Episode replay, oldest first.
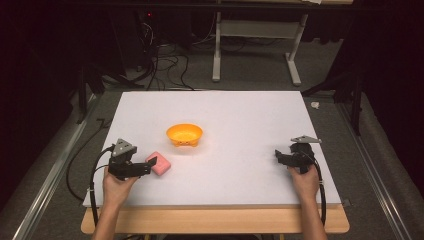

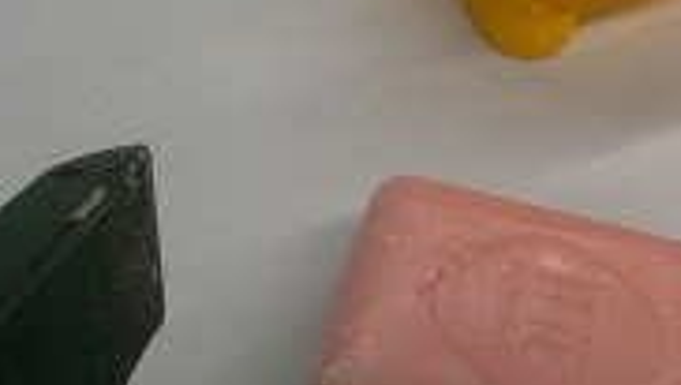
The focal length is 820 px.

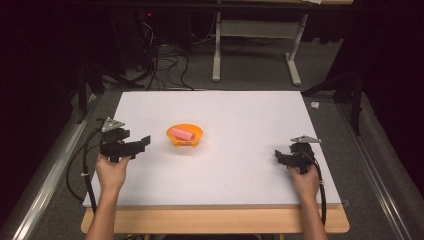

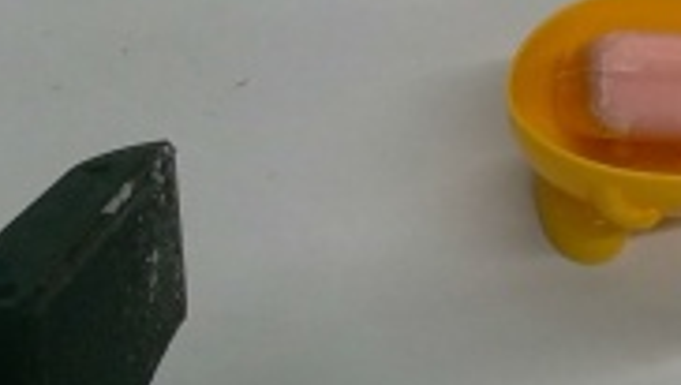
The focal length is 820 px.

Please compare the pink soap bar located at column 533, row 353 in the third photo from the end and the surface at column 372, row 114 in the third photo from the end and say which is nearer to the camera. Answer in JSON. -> {"estimate": "pink soap bar located at column 533, row 353 in the third photo from the end"}
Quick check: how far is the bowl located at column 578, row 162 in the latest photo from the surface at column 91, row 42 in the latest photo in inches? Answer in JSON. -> {"estimate_in": 7.1}
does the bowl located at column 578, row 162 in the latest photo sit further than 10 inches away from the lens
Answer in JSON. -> {"estimate": false}
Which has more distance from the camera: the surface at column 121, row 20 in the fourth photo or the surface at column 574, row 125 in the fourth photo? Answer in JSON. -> {"estimate": "surface at column 121, row 20 in the fourth photo"}
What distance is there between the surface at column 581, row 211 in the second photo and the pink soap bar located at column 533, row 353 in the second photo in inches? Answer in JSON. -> {"estimate_in": 2.3}
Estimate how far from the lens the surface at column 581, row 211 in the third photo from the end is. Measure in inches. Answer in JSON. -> {"estimate_in": 7.6}
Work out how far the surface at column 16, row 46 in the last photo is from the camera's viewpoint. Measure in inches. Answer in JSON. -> {"estimate_in": 11.5}
